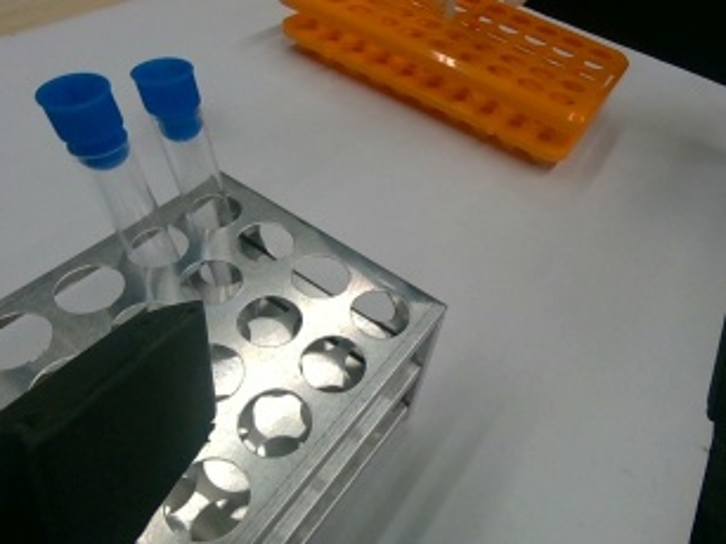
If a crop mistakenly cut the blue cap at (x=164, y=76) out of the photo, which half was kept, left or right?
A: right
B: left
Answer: A
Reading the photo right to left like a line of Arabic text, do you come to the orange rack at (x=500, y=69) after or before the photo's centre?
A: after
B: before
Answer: B
